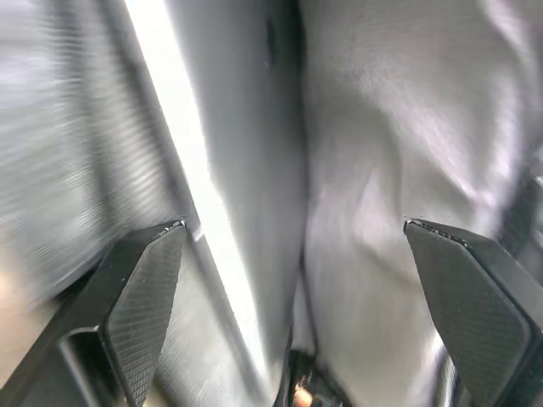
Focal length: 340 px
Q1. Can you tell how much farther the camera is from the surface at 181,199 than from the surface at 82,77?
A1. 3.1 centimeters

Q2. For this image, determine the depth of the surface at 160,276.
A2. 8.4 centimeters

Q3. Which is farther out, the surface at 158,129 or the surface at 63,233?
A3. the surface at 158,129

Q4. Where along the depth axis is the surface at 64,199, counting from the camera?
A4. 7.1 centimeters

